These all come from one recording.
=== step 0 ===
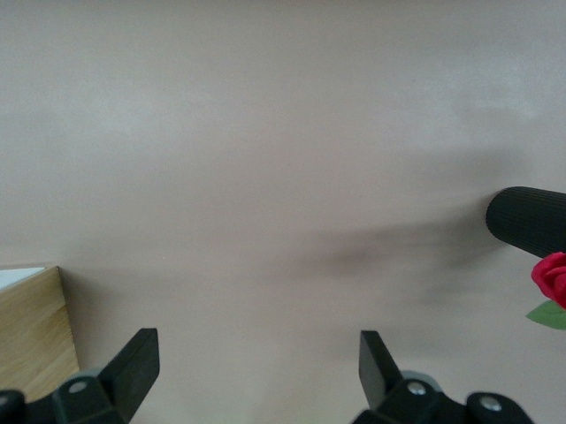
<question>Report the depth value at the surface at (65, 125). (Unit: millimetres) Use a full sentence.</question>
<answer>The estimated depth of the surface at (65, 125) from the camera is 558 mm.</answer>
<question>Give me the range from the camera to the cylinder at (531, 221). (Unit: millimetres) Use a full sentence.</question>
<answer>The range from the camera to the cylinder at (531, 221) is 460 mm.</answer>
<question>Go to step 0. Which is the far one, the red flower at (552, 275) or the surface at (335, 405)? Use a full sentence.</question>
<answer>Of the red flower at (552, 275) and the surface at (335, 405), the one farther from the camera is the surface at (335, 405).</answer>
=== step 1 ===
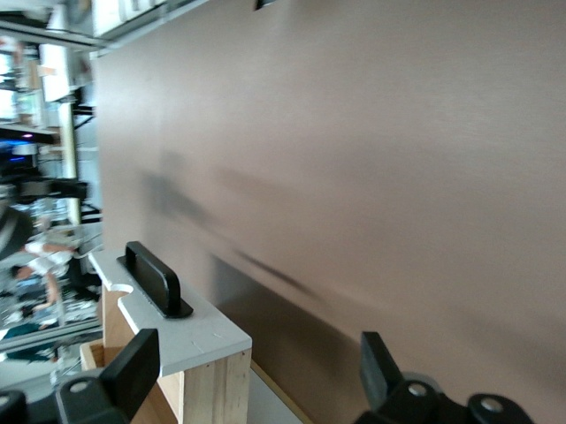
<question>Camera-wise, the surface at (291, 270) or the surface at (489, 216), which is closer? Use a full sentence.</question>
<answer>Of the surface at (489, 216) and the surface at (291, 270), the one nearer the lens is the surface at (489, 216).</answer>
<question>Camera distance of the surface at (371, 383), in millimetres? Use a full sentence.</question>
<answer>The camera is separated from the surface at (371, 383) by 129 mm.</answer>
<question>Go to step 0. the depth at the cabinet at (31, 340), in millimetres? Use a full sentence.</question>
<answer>From the lens, the cabinet at (31, 340) is about 539 mm away.</answer>
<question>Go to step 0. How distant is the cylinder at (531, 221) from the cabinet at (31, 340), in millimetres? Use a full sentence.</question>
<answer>The distance of the cabinet at (31, 340) from the cylinder at (531, 221) is about 767 mm.</answer>
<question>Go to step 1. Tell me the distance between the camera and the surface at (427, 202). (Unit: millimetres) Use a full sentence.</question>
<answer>The picture puts the surface at (427, 202) at a depth of 264 mm.</answer>
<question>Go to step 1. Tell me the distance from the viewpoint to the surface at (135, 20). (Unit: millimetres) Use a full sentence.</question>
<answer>The camera is separated from the surface at (135, 20) by 836 mm.</answer>
